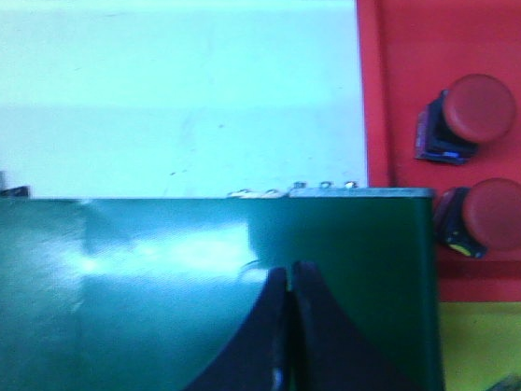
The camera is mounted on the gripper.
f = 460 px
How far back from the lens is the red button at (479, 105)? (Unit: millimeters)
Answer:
The camera is 247 millimeters from the red button at (479, 105).
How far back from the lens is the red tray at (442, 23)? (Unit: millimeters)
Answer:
The camera is 335 millimeters from the red tray at (442, 23).
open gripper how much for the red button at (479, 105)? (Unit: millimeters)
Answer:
37 millimeters or so.
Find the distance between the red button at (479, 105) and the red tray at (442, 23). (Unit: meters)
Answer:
I get 0.114 meters.
